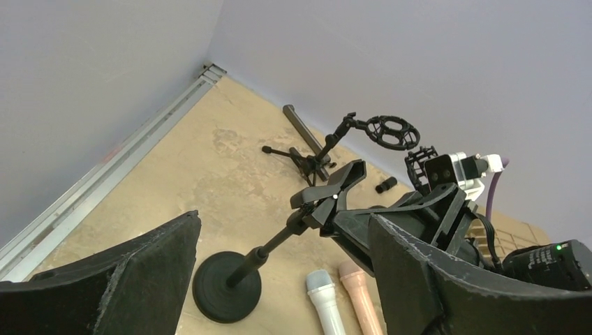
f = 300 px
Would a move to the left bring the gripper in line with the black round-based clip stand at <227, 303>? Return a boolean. true
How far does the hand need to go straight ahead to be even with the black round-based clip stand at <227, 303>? The black round-based clip stand at <227, 303>: 2.8 inches.
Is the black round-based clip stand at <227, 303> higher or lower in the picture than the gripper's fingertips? The black round-based clip stand at <227, 303> is lower in the picture.
